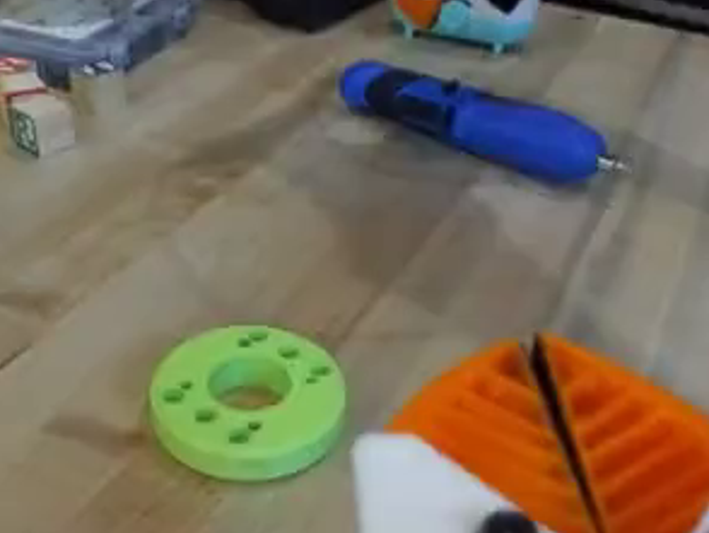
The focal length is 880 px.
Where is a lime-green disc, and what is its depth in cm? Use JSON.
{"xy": [247, 391], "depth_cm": 41.4}
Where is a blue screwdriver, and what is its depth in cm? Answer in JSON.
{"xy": [522, 136], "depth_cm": 59.2}
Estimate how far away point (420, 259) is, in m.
0.52
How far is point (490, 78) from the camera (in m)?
0.76
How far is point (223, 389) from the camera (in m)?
0.41
